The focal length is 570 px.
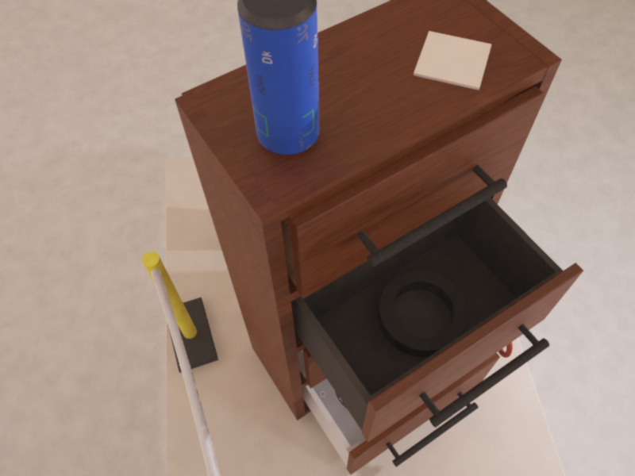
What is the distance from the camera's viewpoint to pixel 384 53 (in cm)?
54.3

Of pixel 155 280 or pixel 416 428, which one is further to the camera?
pixel 416 428

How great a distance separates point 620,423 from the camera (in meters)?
1.663

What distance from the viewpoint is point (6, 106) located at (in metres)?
2.355

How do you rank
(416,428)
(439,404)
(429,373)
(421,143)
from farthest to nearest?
(416,428) > (439,404) > (429,373) > (421,143)

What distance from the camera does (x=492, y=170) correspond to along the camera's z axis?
2.001 ft

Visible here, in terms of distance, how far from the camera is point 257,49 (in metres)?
0.386

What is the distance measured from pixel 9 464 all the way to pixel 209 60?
1695mm

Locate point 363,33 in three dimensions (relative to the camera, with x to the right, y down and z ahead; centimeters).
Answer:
(4.4, -19.9, 55.8)

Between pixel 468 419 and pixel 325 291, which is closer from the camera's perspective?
pixel 325 291

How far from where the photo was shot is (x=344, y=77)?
527 mm

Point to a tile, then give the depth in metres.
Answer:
(453,60), 0.532 metres

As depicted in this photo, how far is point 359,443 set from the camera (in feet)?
2.763

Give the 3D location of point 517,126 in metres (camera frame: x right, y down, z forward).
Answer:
(0.196, -0.109, 0.561)

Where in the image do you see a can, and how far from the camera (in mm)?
[282, 71], 398 mm

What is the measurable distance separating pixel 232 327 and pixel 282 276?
0.564 m

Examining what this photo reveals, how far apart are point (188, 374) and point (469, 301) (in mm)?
407

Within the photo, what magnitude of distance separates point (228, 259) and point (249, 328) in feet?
0.733

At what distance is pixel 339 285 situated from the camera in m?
0.692
